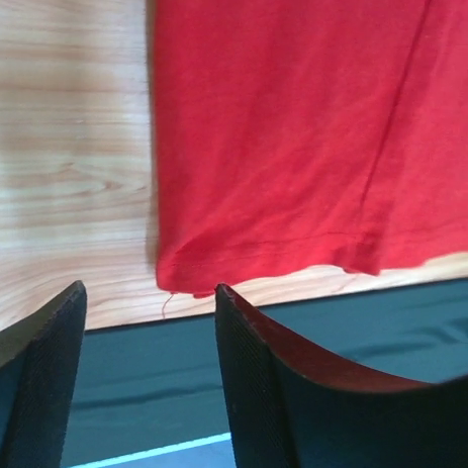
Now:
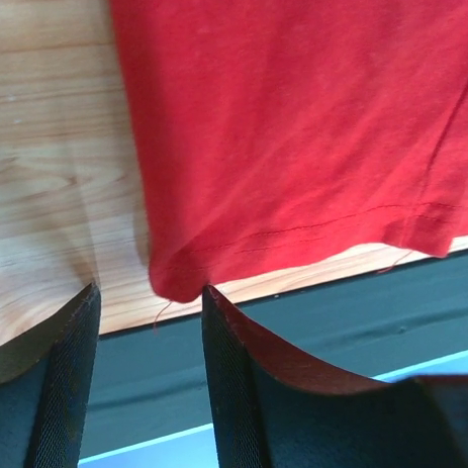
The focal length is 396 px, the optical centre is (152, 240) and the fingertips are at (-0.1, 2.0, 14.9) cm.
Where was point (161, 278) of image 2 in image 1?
[166, 273]
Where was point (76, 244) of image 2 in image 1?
[101, 238]
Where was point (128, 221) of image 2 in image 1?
[143, 224]
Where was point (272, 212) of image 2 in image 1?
[249, 227]
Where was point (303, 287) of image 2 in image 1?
[273, 304]
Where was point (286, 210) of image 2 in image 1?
[260, 227]
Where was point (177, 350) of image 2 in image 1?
[167, 352]
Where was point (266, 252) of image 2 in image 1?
[245, 261]
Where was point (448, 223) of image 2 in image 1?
[378, 249]
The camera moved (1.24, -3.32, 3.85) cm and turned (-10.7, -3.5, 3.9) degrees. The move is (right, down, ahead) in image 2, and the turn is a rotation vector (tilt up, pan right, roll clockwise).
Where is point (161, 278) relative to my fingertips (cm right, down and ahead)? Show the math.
In image 1: (166, 273)
Lens distortion: small
Corrected for the turn = (166, 273) rotated by (10.7, 3.5, -3.9) degrees = (190, 197)
Parallax in y = 197 - 278 = -81 px
Pixels from centre = 197 - 240 = -43 px
Depth = (focal length * move down - pixels from centre * move ahead) / parallax = (396 * (-3.32) - (-43) * 3.85) / (-81) = (-1314.72 - (-165.55)) / (-81) = -1149.17 / (-81) = 14.2 cm
Right of the camera = (x - centre x) * depth / focal length = (161 - 152) * 14.2 / 396 = 0.3 cm
Down from the camera = (y - centre y) * depth / focal length = (278 - 240) * 14.2 / 396 = 1.4 cm
From the fingertips = (right, down, depth) - fingertips = (0.3, 1.4, 14.2) - (-0.1, 2.0, 14.9) = (0.4, -0.6, -0.7) cm
Between the fingers? maybe
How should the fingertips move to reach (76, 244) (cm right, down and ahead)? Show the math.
In image 1: (101, 238)
Lens distortion: small
Corrected for the turn = (101, 238) rotated by (10.7, 3.5, -3.9) degrees = (122, 166)
Parallax in y = 166 - 244 = -78 px
Pixels from centre = 166 - 240 = -74 px
Depth = (focal length * move down - pixels from centre * move ahead) / parallax = (396 * (-3.32) - (-74) * 3.85) / (-78) = (-1314.72 - (-284.9)) / (-78) = -1029.82 / (-78) = 13.2 cm
Right of the camera = (x - centre x) * depth / focal length = (76 - 152) * 13.2 / 396 = -2.5 cm
Down from the camera = (y - centre y) * depth / focal length = (244 - 240) * 13.2 / 396 = 0.1 cm
From the fingertips = (right, down, depth) - fingertips = (-2.5, 0.1, 13.2) - (-0.1, 2.0, 14.9) = (-2.4, -1.9, -1.7) cm
Between the fingers? no
